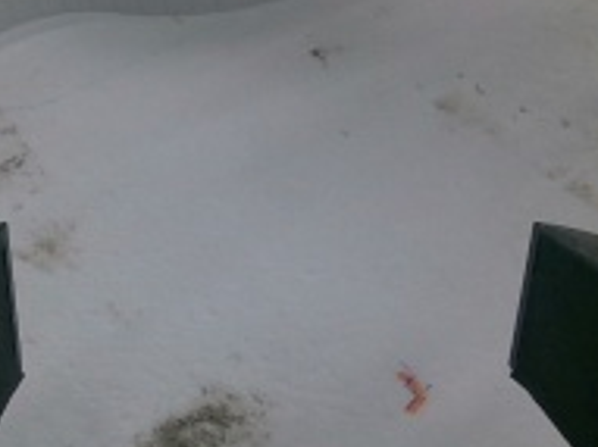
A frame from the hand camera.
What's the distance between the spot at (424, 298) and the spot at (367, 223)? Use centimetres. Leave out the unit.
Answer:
3.0
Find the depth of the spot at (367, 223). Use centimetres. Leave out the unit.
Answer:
20.5
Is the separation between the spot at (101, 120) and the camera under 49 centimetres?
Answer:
Yes.
